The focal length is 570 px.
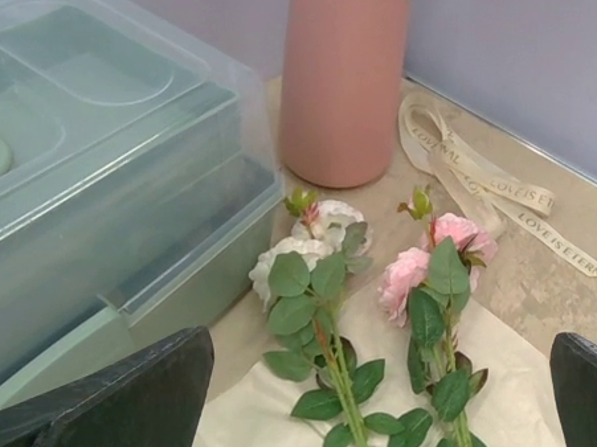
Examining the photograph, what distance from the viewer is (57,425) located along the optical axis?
3.56 inches

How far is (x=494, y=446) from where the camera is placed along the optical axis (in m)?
0.433

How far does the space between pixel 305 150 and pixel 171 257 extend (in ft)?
0.759

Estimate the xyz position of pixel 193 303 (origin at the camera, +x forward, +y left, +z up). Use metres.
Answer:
(0.444, 0.075, -0.060)

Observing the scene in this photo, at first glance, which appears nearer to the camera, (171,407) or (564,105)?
(171,407)

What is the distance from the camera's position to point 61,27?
16.66 inches

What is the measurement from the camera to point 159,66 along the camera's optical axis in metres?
0.396

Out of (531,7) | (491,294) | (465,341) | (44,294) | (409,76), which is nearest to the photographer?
(44,294)

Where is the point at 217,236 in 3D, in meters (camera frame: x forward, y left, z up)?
(0.424, 0.055, -0.010)

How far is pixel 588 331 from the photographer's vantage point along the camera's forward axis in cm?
50.5

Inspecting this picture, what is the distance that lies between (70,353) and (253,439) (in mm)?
162

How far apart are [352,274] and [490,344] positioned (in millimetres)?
144

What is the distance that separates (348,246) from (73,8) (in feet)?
0.904

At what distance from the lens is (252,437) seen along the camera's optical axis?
440 millimetres

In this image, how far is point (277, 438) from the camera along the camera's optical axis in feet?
1.437

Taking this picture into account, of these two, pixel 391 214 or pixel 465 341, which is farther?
pixel 391 214

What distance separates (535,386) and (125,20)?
16.97 inches

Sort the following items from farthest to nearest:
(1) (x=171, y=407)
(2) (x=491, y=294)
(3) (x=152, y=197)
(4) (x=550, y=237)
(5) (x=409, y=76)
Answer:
(5) (x=409, y=76), (4) (x=550, y=237), (2) (x=491, y=294), (3) (x=152, y=197), (1) (x=171, y=407)

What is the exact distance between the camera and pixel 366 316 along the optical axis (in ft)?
1.676

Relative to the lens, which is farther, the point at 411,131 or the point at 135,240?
the point at 411,131

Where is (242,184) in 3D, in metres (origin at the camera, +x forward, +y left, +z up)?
(0.434, 0.038, 0.028)

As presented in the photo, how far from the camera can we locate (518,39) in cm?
67.8

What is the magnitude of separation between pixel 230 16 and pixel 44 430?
2.014ft
